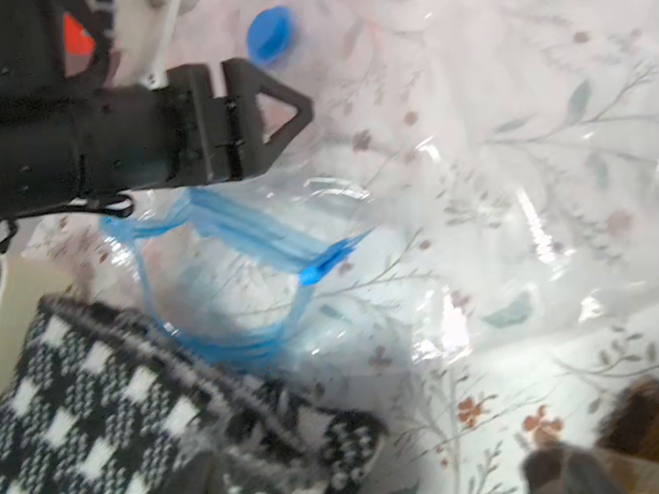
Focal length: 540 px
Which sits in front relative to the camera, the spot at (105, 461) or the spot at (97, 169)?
The spot at (97, 169)

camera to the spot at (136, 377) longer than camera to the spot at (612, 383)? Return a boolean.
True

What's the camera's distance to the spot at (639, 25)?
26.7 centimeters

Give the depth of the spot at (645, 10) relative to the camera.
26.8 centimeters

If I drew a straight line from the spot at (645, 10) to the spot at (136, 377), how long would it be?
34.9 centimeters

